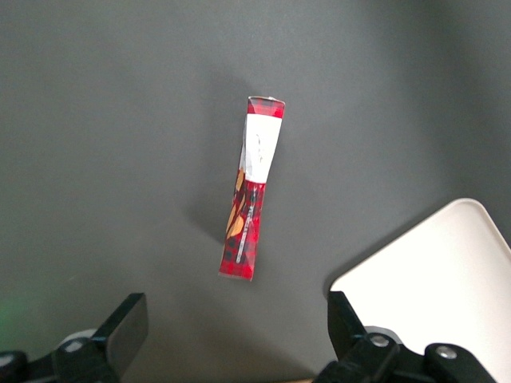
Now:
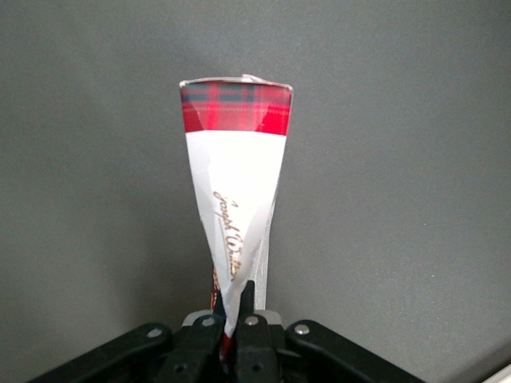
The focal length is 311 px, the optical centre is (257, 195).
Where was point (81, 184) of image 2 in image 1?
[182, 143]
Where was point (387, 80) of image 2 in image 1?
[332, 86]
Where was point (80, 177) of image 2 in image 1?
[181, 140]
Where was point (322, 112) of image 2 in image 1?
[299, 104]
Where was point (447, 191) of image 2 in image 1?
[366, 143]
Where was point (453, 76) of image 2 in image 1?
[367, 82]
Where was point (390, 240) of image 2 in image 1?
[336, 169]
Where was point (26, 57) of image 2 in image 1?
[157, 83]
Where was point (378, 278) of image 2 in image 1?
[331, 189]
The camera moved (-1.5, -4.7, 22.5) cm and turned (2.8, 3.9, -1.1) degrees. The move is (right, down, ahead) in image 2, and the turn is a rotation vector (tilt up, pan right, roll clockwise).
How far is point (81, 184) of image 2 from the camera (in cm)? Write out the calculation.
Same point in image 1: (182, 143)
Lens distortion: small
Corrected for the turn = (182, 143) rotated by (-2.8, -3.9, 1.1) degrees = (161, 156)
Disparity in x = 161 - 81 = 80 px
Pixels from centre = 161 - 257 = -96 px
Depth = (focal length × move right - pixels from centre × move ahead) / disparity = (311 × (-1.5) - (-96) × 22.5) / 80 = (-466.5 - (-2160)) / 80 = 1693.5 / 80 = 21.2 cm
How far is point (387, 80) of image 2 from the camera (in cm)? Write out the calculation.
Same point in image 1: (332, 86)
Lens distortion: small
Corrected for the turn = (332, 86) rotated by (-2.8, -3.9, 1.1) degrees = (311, 105)
Disparity in x = 311 - 387 = -76 px
Pixels from centre = 311 - 257 = 54 px
Depth = (focal length × move right - pixels from centre × move ahead) / disparity = (311 × (-1.5) - 54 × 22.5) / (-76) = (-466.5 - 1215) / (-76) = -1681.5 / (-76) = 22.1 cm
